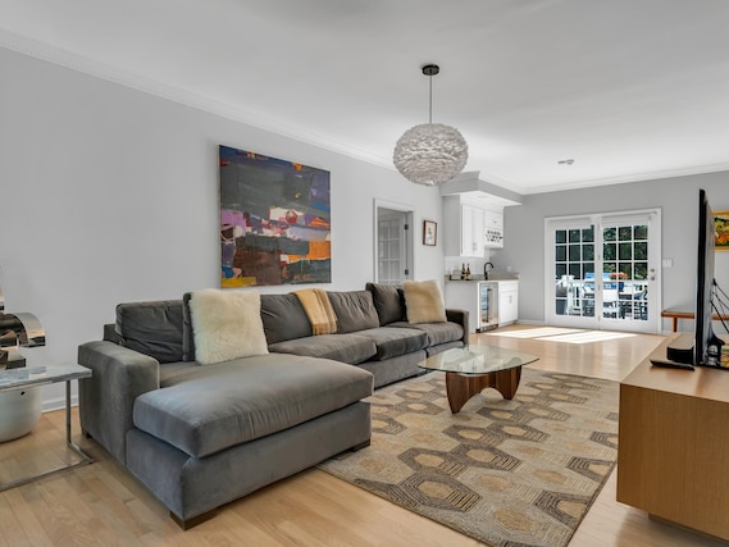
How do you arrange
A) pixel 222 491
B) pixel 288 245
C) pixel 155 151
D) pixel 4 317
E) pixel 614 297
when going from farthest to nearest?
pixel 614 297
pixel 288 245
pixel 155 151
pixel 4 317
pixel 222 491

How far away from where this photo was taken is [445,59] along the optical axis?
3134 millimetres

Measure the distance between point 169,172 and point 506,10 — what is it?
9.30 feet

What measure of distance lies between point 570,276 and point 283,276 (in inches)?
210

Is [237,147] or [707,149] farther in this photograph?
[707,149]

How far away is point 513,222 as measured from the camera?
318 inches

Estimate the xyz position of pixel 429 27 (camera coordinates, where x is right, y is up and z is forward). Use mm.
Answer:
(414, 1556, 2721)

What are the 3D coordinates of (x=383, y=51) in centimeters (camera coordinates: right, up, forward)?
(14, 156, 302)

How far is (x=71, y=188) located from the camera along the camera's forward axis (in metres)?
3.13

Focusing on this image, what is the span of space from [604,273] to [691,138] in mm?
2668

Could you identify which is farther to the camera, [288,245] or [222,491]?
[288,245]

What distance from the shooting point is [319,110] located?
4187 mm

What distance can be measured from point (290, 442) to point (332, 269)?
3207mm

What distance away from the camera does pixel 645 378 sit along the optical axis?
1.78 m

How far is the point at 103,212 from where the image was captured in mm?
3285

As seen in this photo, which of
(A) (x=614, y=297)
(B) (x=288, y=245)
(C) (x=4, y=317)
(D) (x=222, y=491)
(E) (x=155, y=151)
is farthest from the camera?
(A) (x=614, y=297)

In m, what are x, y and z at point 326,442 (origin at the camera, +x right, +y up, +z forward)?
(-0.19, -0.86, 2.19)

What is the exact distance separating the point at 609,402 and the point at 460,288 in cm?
388

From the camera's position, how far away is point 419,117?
4.30 m

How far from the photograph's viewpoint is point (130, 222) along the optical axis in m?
3.43

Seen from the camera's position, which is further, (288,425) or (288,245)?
(288,245)

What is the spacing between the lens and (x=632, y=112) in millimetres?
4156

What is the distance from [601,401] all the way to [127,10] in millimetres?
4141
